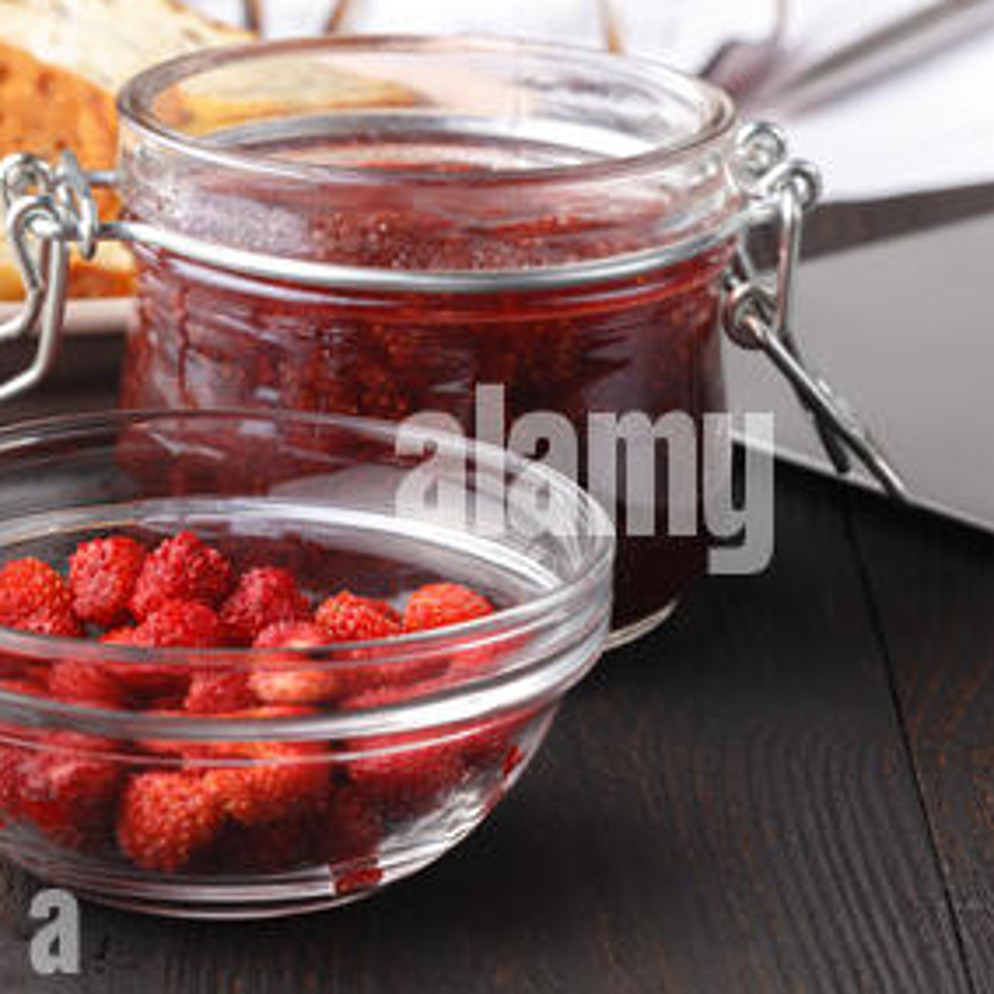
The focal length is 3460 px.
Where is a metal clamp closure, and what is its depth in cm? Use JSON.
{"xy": [775, 299], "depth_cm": 57.3}
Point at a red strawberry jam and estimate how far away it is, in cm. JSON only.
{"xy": [446, 330], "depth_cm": 51.5}
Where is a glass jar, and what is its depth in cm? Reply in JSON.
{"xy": [456, 260], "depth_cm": 51.2}
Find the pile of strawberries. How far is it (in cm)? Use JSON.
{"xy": [211, 778], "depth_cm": 44.8}
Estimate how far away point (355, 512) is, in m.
0.523
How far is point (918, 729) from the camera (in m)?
0.525
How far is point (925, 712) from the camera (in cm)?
53.1
